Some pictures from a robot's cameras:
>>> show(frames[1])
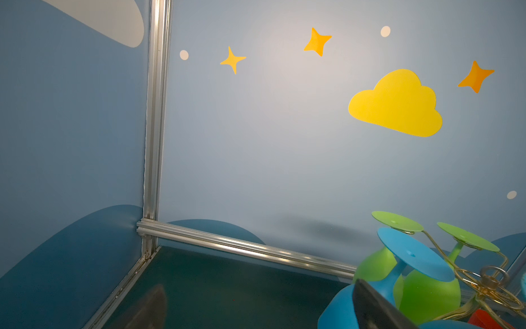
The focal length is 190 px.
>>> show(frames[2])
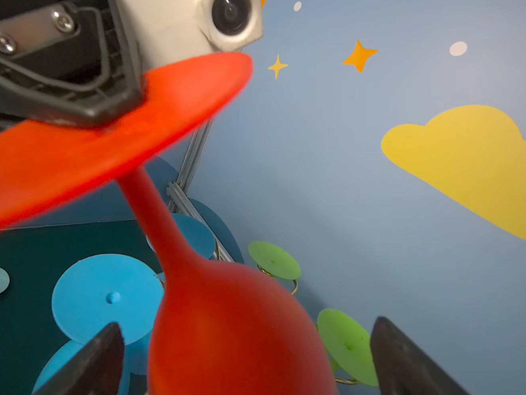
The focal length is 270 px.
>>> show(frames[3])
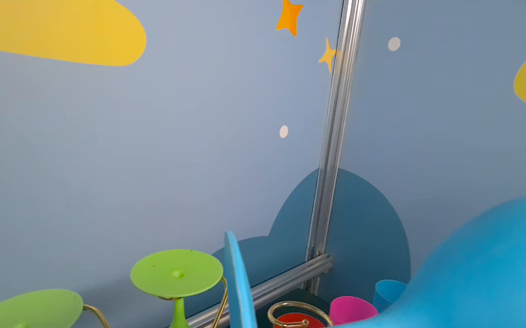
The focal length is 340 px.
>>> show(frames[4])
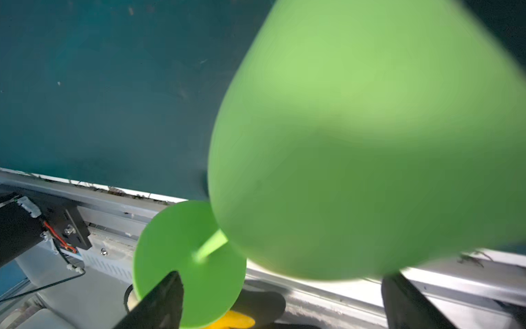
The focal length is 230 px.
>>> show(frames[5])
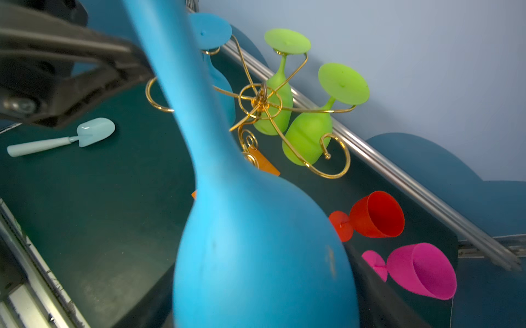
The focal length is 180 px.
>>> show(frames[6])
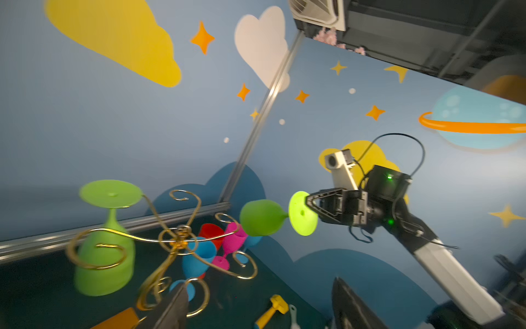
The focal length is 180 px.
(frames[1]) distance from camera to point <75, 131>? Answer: 0.308 m
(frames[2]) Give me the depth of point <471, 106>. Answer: 0.421 m
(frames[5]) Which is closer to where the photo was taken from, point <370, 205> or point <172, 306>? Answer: Point <172, 306>
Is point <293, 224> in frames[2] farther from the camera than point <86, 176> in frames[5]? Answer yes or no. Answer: Yes
